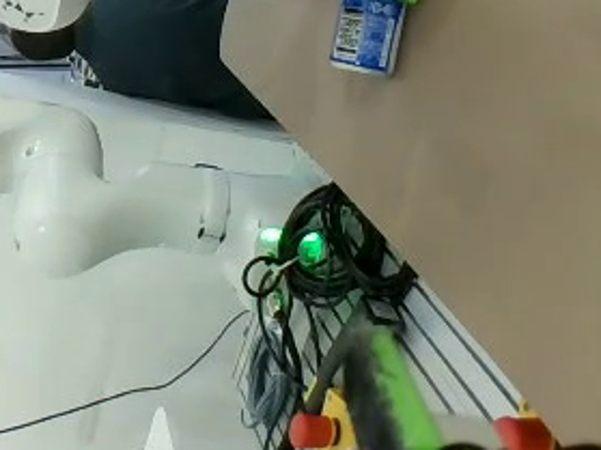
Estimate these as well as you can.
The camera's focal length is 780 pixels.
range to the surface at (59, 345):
1.98m
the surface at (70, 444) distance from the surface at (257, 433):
1.11m
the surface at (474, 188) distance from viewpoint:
0.50m
